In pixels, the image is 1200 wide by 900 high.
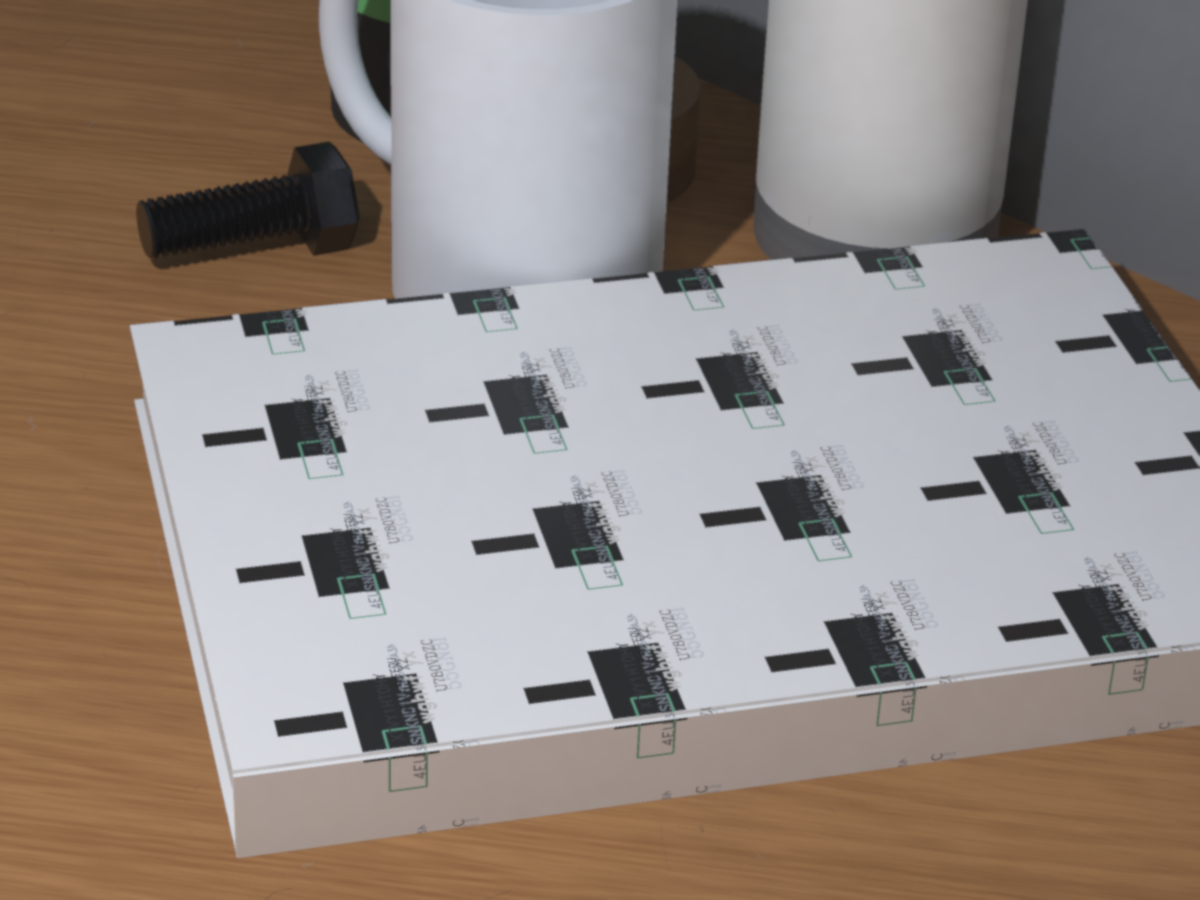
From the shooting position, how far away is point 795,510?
70.8 cm

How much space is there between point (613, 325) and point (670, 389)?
0.099ft

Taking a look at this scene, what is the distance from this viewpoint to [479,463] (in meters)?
0.72

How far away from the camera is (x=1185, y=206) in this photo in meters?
0.82

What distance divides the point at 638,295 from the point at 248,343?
3.80 inches

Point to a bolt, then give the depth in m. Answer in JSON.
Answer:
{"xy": [260, 209], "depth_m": 0.819}

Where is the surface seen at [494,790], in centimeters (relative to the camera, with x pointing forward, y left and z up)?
(64.9, 2.1, -6.9)

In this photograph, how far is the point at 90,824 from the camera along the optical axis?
2.129 ft

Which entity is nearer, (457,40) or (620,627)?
(620,627)

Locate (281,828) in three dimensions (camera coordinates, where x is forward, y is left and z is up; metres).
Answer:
(0.641, 0.064, -0.076)

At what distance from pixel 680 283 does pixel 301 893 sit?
0.701 feet

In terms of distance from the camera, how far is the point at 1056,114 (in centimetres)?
83.6

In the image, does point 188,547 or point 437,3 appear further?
point 437,3

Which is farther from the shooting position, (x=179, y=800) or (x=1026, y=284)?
(x=1026, y=284)

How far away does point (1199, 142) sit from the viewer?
2.650 ft

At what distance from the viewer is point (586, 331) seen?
766 mm

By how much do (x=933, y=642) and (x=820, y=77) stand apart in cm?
18.4

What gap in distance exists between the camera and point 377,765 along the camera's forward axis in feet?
2.09
